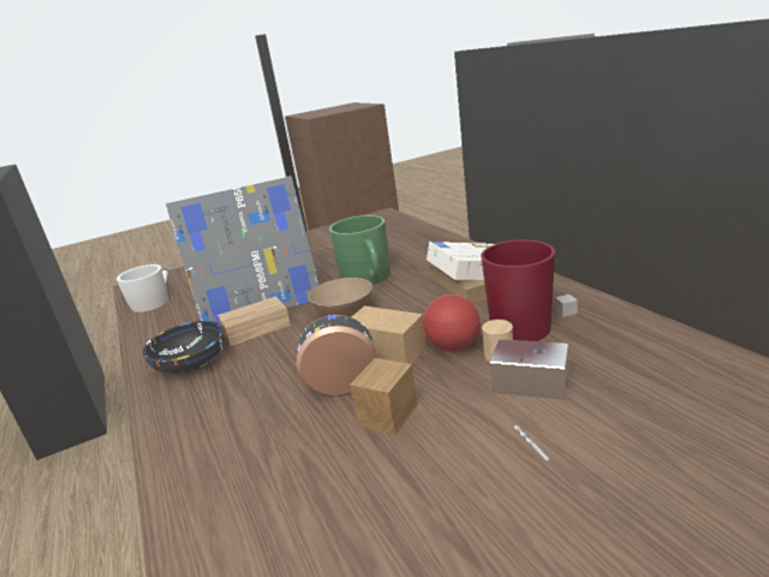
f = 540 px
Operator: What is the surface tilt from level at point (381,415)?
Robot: Approx. 90 deg
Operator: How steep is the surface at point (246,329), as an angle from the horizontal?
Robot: Approx. 90 deg
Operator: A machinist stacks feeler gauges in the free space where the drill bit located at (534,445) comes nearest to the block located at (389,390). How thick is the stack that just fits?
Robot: Approx. 0.10 m
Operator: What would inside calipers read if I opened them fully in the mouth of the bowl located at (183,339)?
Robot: Approx. 0.09 m
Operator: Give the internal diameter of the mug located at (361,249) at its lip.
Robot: Approx. 0.08 m
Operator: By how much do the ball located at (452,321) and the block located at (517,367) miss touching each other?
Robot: Approx. 0.04 m
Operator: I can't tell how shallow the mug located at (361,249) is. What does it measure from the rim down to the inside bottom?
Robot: Approx. 0.09 m
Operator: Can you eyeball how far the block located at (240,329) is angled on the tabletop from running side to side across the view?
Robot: Approx. 28 deg
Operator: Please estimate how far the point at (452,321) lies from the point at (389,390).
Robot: Approx. 0.13 m
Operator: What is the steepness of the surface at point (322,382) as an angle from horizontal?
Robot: Approx. 90 deg
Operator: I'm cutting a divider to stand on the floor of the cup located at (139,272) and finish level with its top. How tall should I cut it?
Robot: Approx. 0.05 m
